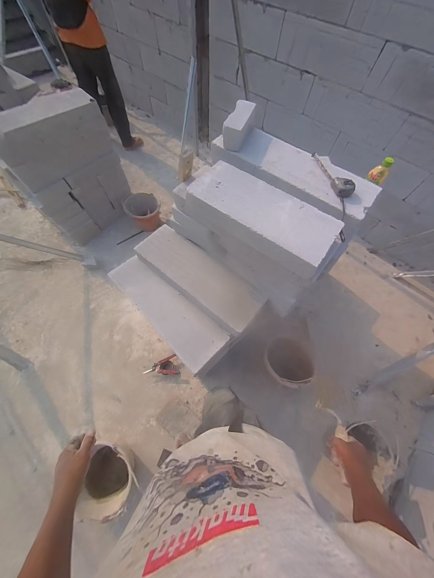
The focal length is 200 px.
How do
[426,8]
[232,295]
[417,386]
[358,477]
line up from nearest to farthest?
1. [358,477]
2. [232,295]
3. [426,8]
4. [417,386]

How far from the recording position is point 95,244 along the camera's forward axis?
63.00 inches

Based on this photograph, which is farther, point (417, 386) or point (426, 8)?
point (417, 386)

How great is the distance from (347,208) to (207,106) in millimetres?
2187

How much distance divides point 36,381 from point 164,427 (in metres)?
0.837

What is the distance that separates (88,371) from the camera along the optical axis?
1267 millimetres

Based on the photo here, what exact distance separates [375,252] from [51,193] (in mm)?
2496

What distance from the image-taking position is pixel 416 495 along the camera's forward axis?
0.982 m

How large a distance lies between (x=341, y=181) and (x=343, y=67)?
119.1 cm

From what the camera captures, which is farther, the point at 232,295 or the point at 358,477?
the point at 232,295

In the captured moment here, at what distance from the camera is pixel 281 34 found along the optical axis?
128.6 cm

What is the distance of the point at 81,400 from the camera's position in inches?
47.49

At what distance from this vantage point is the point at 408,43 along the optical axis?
1015 mm

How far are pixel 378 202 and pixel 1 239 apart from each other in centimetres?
246.3

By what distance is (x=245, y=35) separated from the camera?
1342 millimetres

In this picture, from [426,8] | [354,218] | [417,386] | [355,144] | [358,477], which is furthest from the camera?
[355,144]

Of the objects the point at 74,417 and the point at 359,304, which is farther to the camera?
the point at 359,304

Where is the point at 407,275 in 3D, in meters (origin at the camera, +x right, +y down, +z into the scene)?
(1.504, -0.106, 1.615)

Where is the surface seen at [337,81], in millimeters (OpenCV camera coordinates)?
(754, -1305, 1282)

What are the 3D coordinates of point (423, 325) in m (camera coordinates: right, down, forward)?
(1.514, 0.266, 1.501)

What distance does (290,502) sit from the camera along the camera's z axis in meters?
0.203

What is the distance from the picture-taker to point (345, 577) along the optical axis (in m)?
0.142

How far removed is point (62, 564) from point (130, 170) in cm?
226.7
